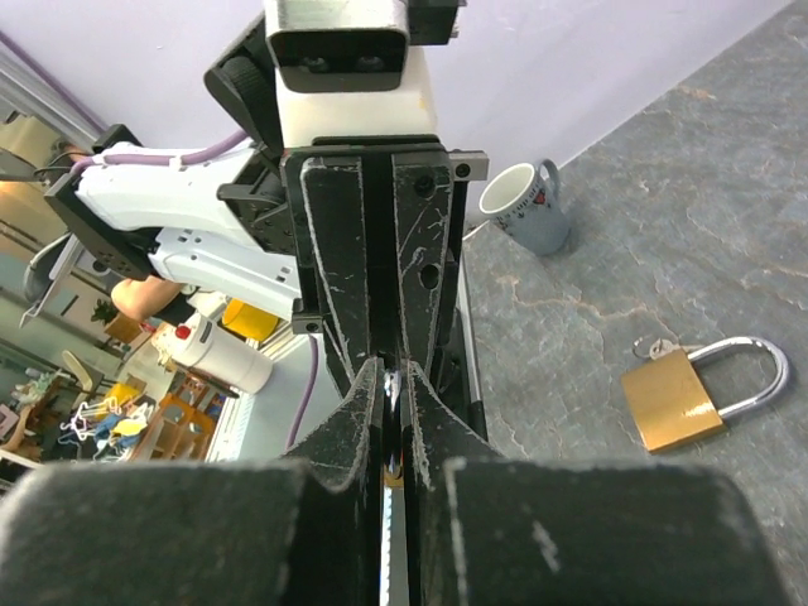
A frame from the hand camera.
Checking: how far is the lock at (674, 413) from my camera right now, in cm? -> 33 cm
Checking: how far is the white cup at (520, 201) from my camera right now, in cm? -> 49 cm
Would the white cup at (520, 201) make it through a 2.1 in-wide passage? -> No
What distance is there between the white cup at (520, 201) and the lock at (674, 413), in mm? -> 246 mm
